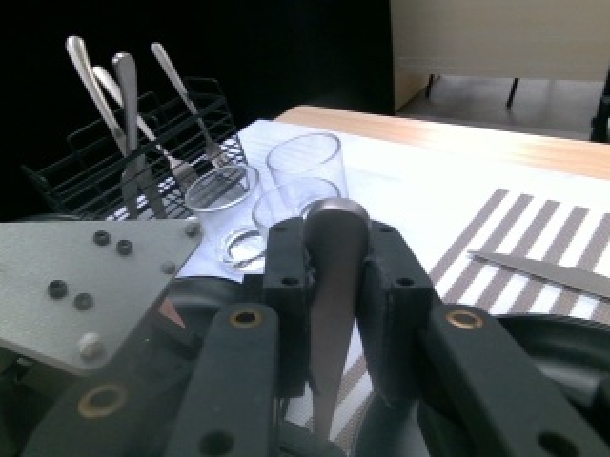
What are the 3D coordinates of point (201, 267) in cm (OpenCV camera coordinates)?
(-10.9, 4.1, 43.2)

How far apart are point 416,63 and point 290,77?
2.141 feet

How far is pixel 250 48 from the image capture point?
1362 millimetres

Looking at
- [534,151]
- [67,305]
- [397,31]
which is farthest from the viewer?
[397,31]

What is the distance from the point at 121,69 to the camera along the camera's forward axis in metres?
0.310

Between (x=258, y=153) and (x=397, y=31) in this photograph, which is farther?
(x=397, y=31)

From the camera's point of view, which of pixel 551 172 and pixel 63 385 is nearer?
pixel 63 385

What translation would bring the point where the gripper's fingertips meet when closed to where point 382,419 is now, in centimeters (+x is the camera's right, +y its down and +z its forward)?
(4.0, 10.7, 13.3)

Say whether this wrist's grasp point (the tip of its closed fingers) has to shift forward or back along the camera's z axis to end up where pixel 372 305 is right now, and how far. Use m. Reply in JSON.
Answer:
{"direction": "back", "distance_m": 0.027}

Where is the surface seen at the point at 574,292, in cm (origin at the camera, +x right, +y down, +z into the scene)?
(19.6, 4.6, 30.5)

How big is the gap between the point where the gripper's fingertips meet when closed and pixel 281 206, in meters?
0.260

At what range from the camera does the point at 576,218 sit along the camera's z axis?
1.182 feet

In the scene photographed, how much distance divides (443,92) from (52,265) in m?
2.214

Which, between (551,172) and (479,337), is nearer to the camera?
(479,337)

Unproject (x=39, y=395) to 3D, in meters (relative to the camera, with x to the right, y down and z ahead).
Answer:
(-0.083, 0.052, 0.126)

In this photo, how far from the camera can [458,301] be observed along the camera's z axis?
1.059 feet

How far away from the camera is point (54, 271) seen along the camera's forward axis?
106 millimetres

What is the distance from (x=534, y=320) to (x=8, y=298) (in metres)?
0.279

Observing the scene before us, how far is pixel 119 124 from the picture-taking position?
43.7 cm

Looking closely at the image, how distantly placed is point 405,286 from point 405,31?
1.813 meters

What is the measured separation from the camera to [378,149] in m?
0.530

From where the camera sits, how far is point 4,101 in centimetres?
89.9

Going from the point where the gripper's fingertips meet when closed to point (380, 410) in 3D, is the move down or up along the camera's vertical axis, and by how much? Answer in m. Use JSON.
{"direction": "down", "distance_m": 0.103}

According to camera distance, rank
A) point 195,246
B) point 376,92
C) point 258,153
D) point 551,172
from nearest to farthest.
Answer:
1. point 195,246
2. point 551,172
3. point 258,153
4. point 376,92

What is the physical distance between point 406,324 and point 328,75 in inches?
55.59

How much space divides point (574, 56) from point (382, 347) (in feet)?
5.325

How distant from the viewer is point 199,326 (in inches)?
13.41
